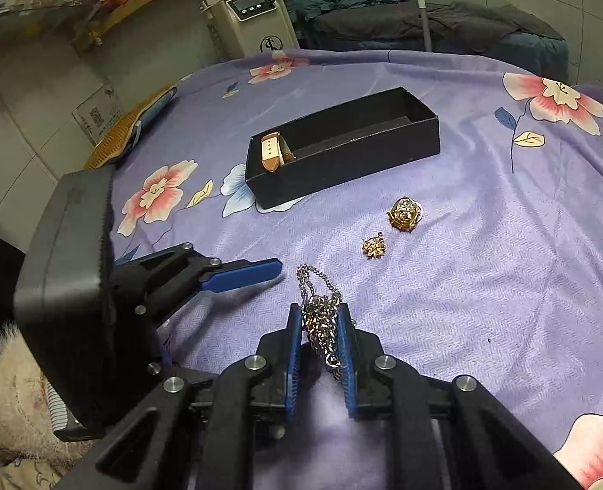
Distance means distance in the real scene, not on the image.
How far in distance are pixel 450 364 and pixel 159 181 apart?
46.3cm

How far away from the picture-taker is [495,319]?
12.5 centimetres

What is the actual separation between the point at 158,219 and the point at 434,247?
33.2 cm

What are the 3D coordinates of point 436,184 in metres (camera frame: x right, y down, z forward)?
(0.120, -0.053, 0.212)

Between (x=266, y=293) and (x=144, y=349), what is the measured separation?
11.6 centimetres

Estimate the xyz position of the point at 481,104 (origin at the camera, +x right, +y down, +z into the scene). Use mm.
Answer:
(234, -186, 258)

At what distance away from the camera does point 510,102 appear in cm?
23.7

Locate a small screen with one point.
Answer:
[248,8]

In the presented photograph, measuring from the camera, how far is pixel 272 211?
27.3cm

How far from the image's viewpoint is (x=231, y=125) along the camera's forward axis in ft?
1.46

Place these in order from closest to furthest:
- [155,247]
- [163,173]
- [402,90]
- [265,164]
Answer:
[265,164] < [402,90] < [155,247] < [163,173]

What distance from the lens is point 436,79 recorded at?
317 mm

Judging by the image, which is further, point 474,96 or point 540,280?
point 474,96

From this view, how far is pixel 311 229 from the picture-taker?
0.23m

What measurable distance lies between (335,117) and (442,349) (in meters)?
0.27

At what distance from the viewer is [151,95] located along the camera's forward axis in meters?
0.63

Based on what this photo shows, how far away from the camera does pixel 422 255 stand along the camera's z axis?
177mm

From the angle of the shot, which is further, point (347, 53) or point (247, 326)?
point (347, 53)
